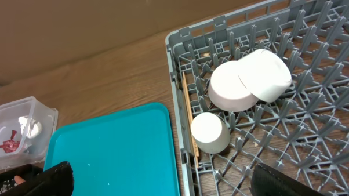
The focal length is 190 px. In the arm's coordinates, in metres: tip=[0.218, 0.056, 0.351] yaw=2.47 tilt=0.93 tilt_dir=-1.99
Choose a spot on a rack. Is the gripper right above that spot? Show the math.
Rack: at (326, 151)
Spot straight below the gripper: (214, 191)
Error right in the image ≈ 0.213 m
Error up in the image ≈ 0.067 m
Image right, in the arm's axes = (cos(yaw), sin(yaw)) = (cos(2.47), sin(2.47)) = (-0.783, 0.622)
Image up, in the arm's axes = (-sin(yaw), cos(yaw)) = (-0.622, -0.783)
Move = error right × image right + error up × image up = 0.213 × (-0.783, 0.622) + 0.067 × (-0.622, -0.783) = (-0.208, 0.080) m
Goal = tip + move = (0.218, 0.056) + (-0.208, 0.080) = (0.010, 0.136) m
Distance to move = √((-0.208)² + 0.080²) = 0.223 m
Lined up (within 0.02 m)? 0.223 ≥ 0.02, so no
